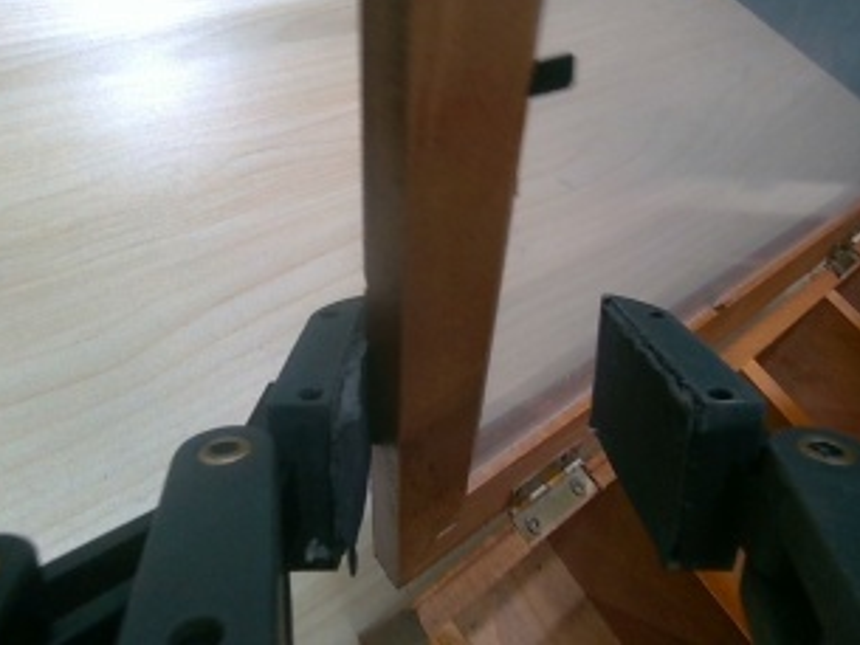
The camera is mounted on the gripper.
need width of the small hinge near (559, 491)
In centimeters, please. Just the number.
1.2

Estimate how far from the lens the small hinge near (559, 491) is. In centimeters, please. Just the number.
14.3

